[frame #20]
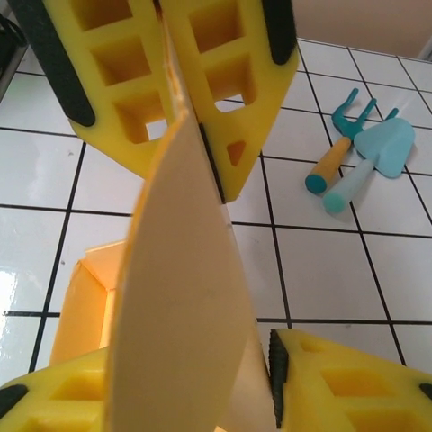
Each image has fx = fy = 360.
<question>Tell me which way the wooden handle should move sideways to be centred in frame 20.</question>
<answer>Left.</answer>
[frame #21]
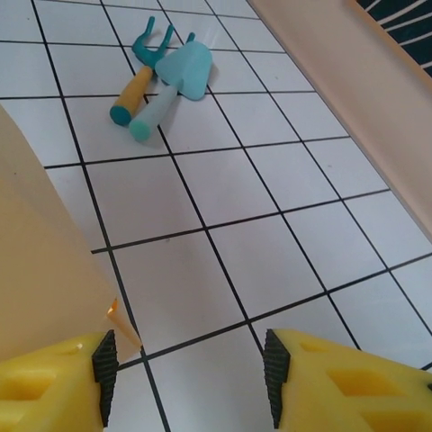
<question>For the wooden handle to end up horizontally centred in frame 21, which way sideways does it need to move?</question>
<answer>Right.</answer>
